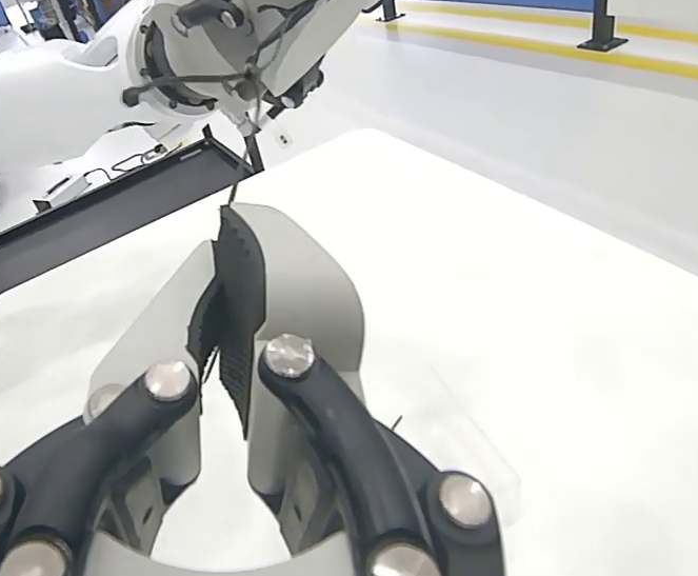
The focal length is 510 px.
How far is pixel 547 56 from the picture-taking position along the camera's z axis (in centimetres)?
148.8

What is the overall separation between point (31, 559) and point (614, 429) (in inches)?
14.75

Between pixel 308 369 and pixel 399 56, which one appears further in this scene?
pixel 399 56

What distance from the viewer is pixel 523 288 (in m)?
0.47

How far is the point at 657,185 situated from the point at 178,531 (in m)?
1.17

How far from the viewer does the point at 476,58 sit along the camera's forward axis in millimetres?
1603

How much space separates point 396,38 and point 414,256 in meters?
1.58

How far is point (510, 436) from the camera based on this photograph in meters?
0.38

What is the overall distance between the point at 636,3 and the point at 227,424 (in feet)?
4.57

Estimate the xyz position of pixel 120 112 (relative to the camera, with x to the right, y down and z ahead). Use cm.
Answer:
(-17.1, -13.2, 34.9)

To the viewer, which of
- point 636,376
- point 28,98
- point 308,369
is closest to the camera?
point 308,369

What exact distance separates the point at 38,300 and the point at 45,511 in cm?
54.1

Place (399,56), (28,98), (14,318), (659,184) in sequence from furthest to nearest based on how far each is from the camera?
(399,56) → (659,184) → (14,318) → (28,98)

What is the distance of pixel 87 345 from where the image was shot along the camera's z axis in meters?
0.47

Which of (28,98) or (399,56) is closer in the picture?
(28,98)

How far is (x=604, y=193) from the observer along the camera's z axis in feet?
3.89

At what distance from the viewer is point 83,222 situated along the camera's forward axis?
1.00m

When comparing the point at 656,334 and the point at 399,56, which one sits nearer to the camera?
the point at 656,334

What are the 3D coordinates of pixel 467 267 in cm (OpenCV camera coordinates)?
(10.5, -2.1, 49.2)

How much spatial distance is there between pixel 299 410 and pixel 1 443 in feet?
1.40

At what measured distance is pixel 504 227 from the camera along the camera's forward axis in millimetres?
520

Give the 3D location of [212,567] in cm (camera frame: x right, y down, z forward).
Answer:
(-8.4, 16.9, 33.4)

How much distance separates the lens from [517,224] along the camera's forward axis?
20.40 inches
